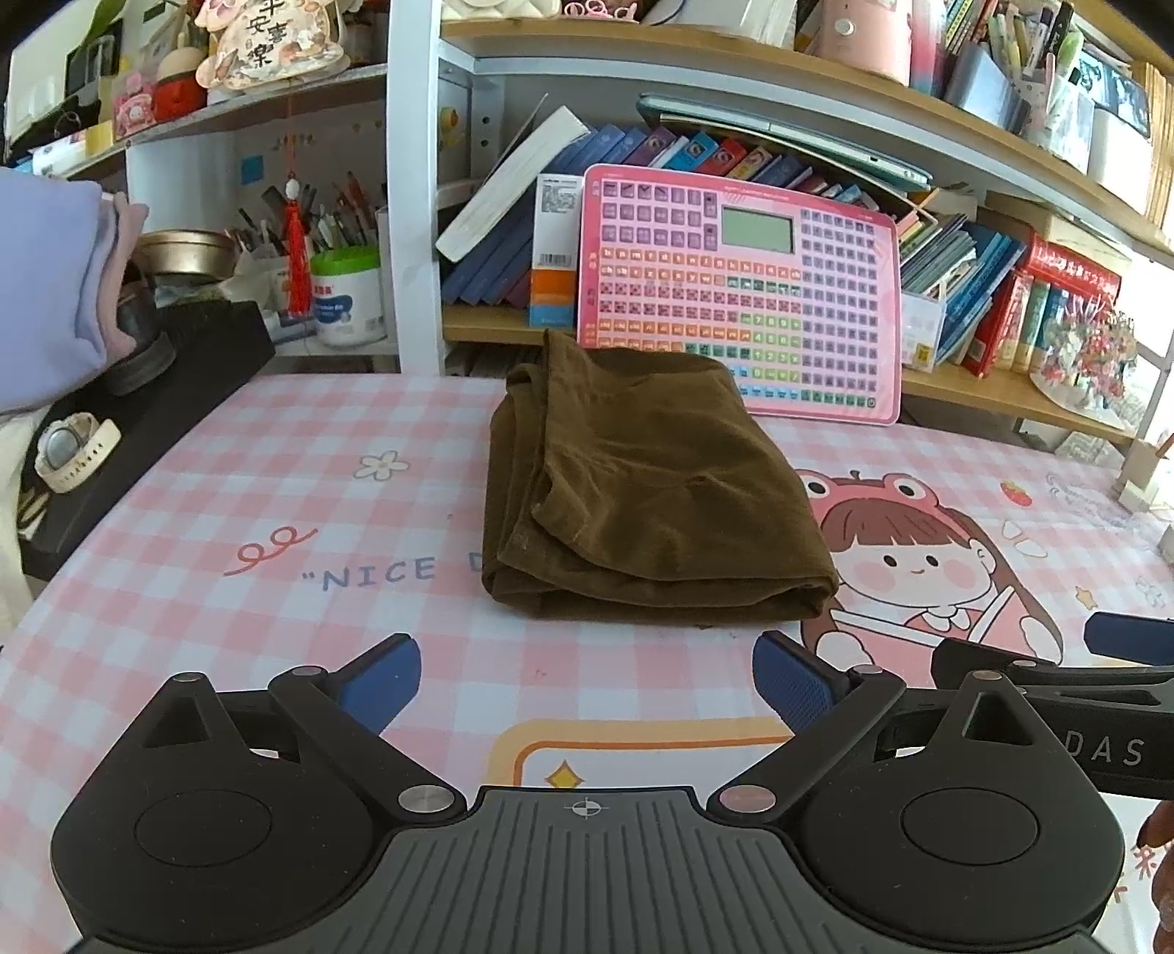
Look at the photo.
**Suppose you stand behind the camera facing the same way. Which shoulder, left or right, is the pink keyboard toy farther from?**
left

**If this photo were rotated 180 degrees, would the pink keyboard toy end up right of centre?**
no

